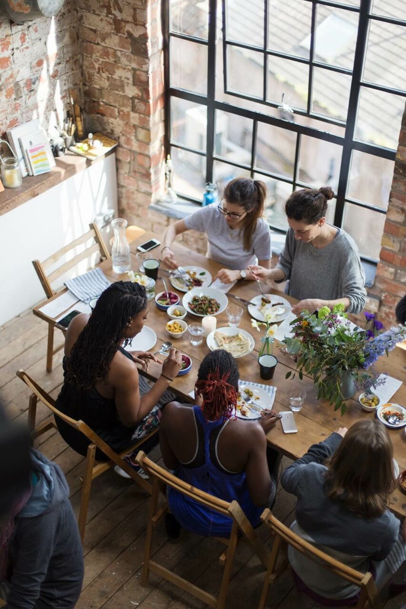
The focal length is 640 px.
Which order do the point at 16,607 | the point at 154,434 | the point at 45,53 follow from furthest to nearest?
the point at 45,53 → the point at 154,434 → the point at 16,607

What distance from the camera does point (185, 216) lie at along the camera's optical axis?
475 cm

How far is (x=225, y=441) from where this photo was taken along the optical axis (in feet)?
8.16

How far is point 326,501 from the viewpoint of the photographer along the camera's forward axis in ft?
7.53

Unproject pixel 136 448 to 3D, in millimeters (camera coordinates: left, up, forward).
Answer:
(331, -717, 3176)

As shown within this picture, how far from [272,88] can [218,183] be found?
2.83 feet

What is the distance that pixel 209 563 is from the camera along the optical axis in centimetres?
304

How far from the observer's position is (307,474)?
2.38 m

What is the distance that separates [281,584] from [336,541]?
798 millimetres

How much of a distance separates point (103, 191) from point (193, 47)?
127 cm

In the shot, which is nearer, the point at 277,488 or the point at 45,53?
the point at 277,488

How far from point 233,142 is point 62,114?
1251 millimetres

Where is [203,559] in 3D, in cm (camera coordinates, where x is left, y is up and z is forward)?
(0, -122, 305)

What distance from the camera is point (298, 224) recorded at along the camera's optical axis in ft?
10.8

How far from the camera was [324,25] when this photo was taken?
379 cm

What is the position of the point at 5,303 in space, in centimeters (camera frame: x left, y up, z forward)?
(137, 1, 446)

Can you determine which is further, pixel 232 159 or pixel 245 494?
pixel 232 159

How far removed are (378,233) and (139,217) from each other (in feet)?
6.24

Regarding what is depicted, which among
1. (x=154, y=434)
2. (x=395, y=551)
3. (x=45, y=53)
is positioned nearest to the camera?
(x=395, y=551)

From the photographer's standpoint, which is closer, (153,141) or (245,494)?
(245,494)

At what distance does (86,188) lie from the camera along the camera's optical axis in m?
4.77

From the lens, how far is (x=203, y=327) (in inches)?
127

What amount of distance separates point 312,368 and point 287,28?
2295 mm
